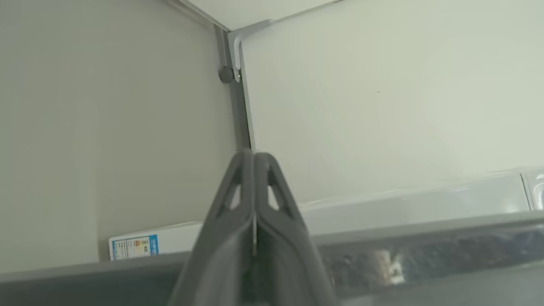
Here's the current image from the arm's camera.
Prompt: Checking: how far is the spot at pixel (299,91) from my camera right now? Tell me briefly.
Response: The camera sees the spot at pixel (299,91) at a depth of 98.5 cm.

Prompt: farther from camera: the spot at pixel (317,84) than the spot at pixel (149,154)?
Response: yes

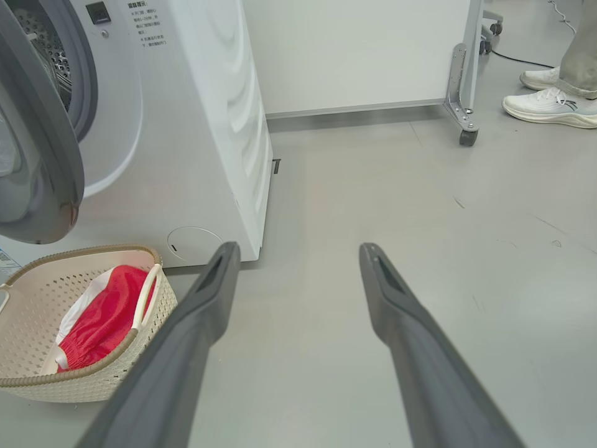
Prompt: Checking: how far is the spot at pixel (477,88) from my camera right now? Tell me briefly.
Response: The camera sees the spot at pixel (477,88) at a depth of 115.5 cm.

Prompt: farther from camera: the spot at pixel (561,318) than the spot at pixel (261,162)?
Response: no

